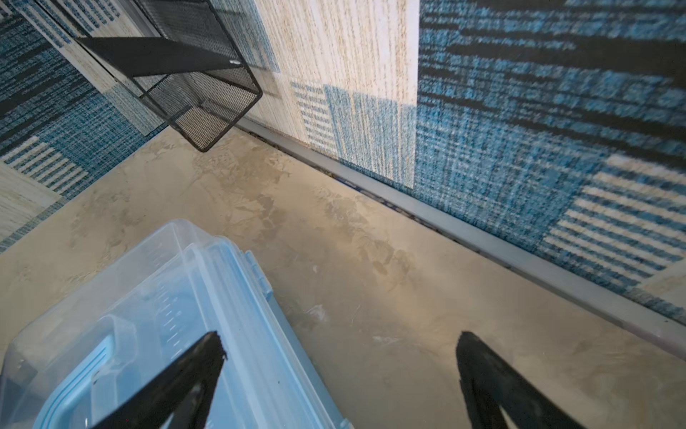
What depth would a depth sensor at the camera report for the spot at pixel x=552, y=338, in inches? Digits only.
7.6
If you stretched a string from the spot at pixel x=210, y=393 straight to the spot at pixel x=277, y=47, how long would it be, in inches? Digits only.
13.6
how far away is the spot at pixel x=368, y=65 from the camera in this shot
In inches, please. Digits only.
9.4
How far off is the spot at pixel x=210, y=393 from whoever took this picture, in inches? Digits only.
3.4
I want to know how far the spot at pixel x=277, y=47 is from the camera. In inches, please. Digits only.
12.3
